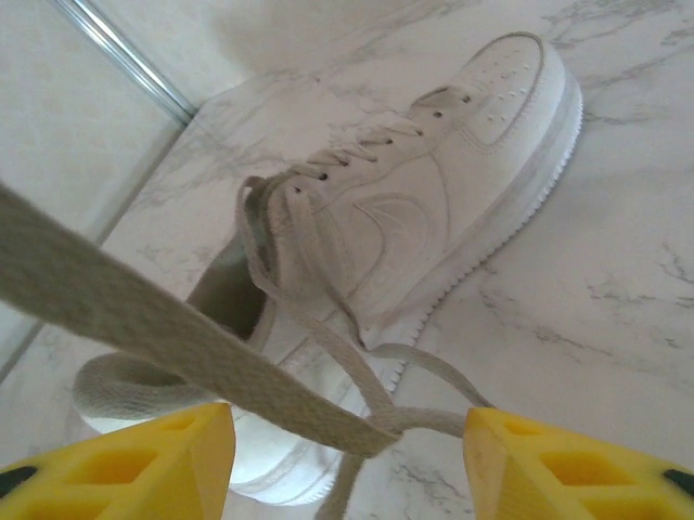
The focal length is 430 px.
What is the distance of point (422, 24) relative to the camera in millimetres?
426

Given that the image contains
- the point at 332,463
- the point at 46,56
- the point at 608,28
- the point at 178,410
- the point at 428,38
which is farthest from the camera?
the point at 46,56

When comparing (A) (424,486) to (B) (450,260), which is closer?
(A) (424,486)

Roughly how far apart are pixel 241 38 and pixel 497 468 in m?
0.67

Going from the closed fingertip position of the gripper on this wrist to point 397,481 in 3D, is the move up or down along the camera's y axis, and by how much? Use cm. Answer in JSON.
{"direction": "down", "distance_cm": 5.8}

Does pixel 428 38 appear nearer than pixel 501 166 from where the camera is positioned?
No

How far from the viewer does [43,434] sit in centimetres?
39.3

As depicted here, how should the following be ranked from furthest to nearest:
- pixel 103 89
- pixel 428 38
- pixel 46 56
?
pixel 103 89 > pixel 46 56 > pixel 428 38

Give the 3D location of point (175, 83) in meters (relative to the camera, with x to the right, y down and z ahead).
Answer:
(-0.305, -0.319, 0.753)

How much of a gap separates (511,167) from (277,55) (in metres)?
0.51

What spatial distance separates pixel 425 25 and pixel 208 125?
0.38 meters

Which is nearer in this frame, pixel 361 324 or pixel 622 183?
pixel 361 324

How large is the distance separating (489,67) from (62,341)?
1.745ft

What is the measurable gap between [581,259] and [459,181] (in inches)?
2.62

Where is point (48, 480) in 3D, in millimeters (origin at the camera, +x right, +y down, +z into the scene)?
(-44, 32, 62)

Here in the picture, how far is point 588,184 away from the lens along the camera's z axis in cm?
21.2

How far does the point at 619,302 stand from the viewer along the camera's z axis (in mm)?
172

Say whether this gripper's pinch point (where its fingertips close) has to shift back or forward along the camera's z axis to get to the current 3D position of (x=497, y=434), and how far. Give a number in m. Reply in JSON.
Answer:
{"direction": "back", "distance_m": 0.017}

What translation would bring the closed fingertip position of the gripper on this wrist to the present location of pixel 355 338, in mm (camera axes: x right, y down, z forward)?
(3, -5, 81)

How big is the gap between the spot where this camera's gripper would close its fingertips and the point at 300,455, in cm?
9.7

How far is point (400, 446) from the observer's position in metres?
0.19

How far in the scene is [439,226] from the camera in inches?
7.34

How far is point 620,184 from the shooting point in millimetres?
202

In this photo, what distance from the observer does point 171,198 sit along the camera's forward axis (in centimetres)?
56.3

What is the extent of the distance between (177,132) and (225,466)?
0.82 metres

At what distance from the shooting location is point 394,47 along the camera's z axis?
0.43 m

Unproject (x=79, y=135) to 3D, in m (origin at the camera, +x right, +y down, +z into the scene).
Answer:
(-0.425, -0.203, 0.673)
